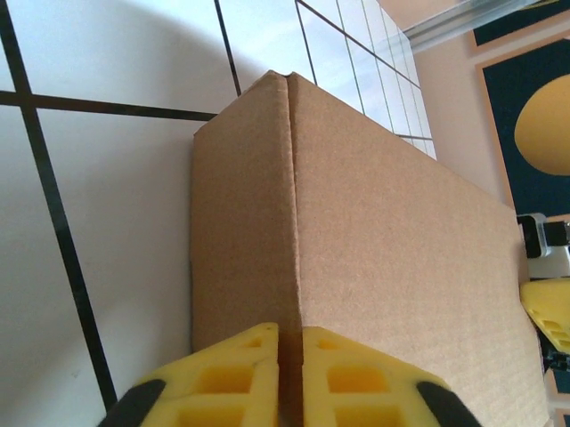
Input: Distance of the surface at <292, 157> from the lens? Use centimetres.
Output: 10.7 cm.
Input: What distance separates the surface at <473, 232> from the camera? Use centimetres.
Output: 22.0 cm.
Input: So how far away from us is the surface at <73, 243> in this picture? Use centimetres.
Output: 10.0 cm.
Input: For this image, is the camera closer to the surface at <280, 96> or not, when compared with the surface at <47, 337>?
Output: No.
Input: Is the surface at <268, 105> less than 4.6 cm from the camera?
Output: No.
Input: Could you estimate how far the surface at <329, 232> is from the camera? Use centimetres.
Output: 11.3 cm.
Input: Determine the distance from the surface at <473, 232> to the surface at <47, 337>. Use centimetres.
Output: 22.3 cm.
